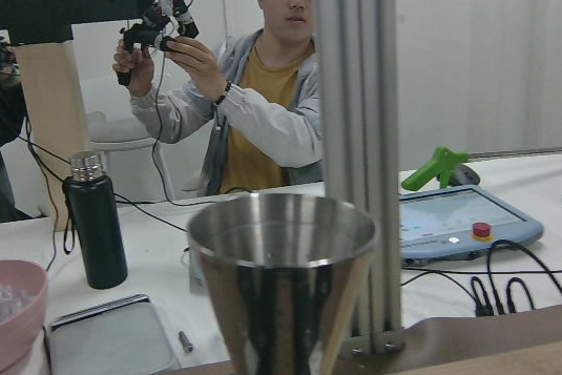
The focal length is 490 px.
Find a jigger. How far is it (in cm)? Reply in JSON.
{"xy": [252, 241], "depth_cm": 17.3}
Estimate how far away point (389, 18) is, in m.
0.394
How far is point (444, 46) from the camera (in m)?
2.495
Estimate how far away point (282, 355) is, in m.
0.129
